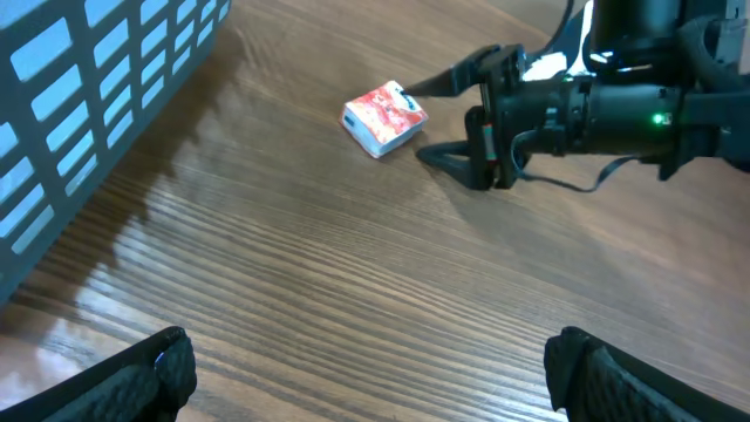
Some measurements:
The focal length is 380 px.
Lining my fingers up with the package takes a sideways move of 0.7 cm to the right.
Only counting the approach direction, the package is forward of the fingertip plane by 28.4 cm.
